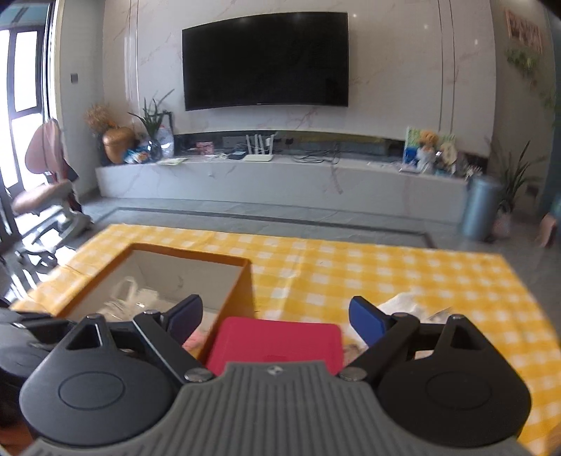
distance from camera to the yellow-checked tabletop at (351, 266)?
It's 0.5 metres away.

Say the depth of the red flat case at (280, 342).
The depth is 0.2 metres.

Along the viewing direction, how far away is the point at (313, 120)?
Looks like 1.7 metres.

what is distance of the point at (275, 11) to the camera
Roughly 1.4 metres from the viewpoint.

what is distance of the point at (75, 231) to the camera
About 1.3 metres.

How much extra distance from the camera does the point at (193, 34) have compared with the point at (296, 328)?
by 1.2 metres

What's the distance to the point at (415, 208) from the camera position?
Approximately 1.6 metres.

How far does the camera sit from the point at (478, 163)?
It's about 1.5 metres away.

